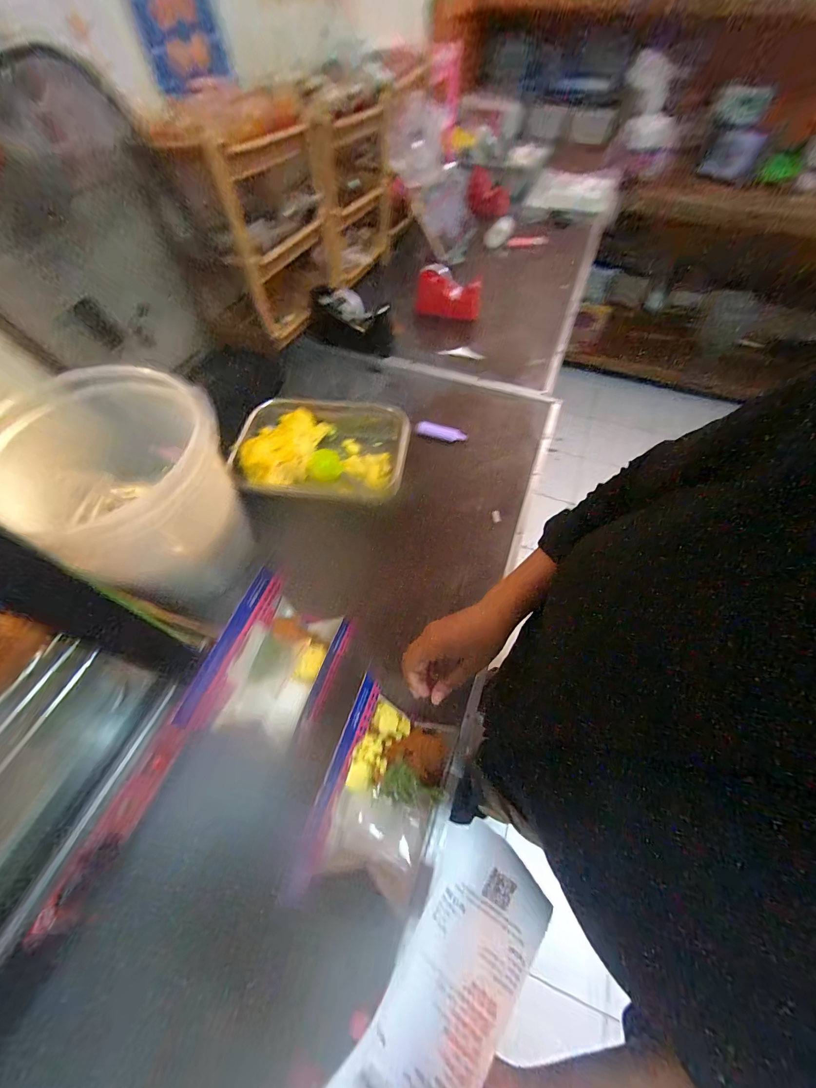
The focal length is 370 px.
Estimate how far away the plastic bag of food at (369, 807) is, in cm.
40.9
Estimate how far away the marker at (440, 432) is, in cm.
72.8
